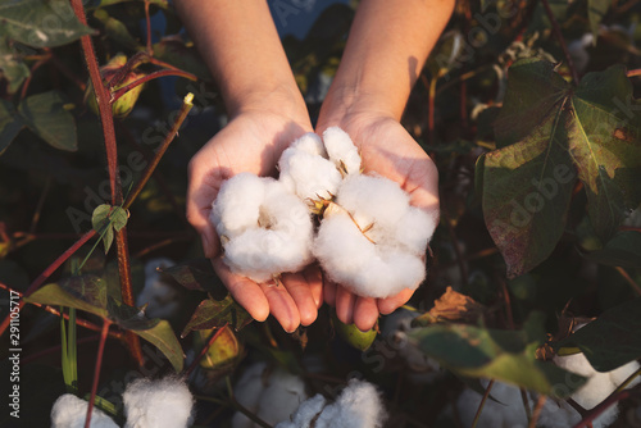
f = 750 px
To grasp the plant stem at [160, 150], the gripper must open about 0.006 m.
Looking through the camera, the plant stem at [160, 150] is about 0.574 m away.
